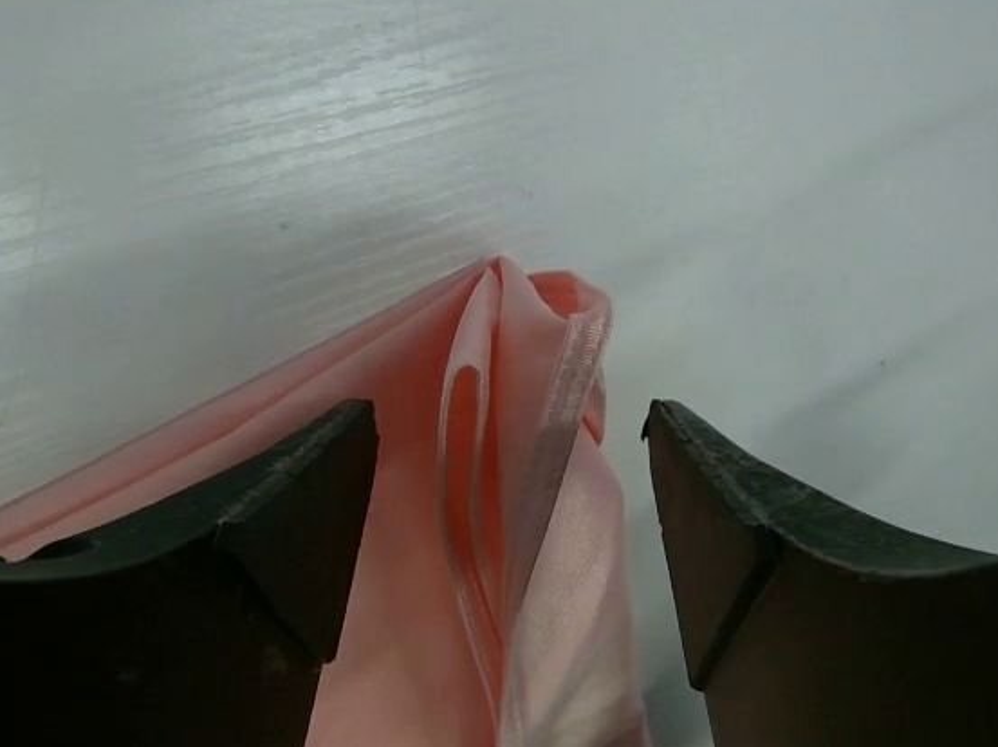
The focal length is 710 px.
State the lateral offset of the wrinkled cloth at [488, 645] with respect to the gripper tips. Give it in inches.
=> 0.3 left
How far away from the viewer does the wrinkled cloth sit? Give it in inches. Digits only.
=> 7.1
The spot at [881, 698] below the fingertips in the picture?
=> yes
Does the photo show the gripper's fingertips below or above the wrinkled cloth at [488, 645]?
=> above
